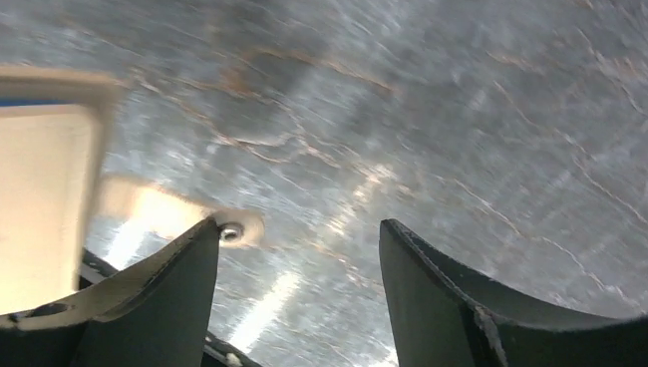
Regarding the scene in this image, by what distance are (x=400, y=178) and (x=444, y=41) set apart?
0.06 metres

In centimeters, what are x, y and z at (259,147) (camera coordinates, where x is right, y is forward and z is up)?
(-2.9, 19.3, 1.6)

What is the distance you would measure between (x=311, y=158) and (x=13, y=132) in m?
0.12

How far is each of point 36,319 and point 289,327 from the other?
0.603ft

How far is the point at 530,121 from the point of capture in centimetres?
16.9

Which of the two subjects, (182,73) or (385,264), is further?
(182,73)

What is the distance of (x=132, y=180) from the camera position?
213mm

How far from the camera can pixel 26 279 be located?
0.12 metres

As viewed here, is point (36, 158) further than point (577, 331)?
Yes

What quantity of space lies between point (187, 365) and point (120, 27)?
0.478 feet

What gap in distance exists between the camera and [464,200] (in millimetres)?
188

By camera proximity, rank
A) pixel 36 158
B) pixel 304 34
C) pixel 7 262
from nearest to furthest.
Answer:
pixel 36 158 → pixel 7 262 → pixel 304 34

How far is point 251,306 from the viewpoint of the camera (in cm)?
23.4

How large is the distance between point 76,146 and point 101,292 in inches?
1.36

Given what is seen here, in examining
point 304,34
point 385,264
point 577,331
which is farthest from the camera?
point 304,34

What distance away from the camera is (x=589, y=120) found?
165mm

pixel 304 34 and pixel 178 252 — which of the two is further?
pixel 304 34

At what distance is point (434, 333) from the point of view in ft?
0.30

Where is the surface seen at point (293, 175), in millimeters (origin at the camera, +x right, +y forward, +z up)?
(-14, 196, 4)

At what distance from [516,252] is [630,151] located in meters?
0.06

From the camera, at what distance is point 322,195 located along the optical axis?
19.8 centimetres

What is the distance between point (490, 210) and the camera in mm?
187

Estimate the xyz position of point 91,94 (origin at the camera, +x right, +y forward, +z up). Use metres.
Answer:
(-0.052, 0.094, 0.020)
